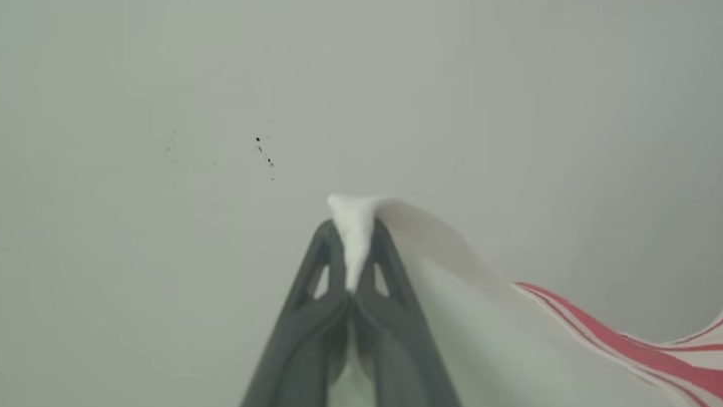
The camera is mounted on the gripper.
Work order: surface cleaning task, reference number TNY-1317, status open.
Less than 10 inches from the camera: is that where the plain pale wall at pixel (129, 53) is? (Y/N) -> N
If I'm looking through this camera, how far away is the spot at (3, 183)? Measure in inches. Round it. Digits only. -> 19
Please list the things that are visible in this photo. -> A dark grey gripper, a white cloth with red stripes, and a pale grey surface with small dark marks are visible.
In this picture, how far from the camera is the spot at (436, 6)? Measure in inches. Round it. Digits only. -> 22
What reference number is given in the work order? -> The reference number given is TNY-1317.
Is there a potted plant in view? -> No, there is no potted plant in view.
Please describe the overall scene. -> A dark grey two-fingered gripper pinches a piece of white fabric, which drapes towards the lower right and shows red stripes there. Behind it is a plain, pale grey surface with a few small dark specks to the upper left of the gripper.
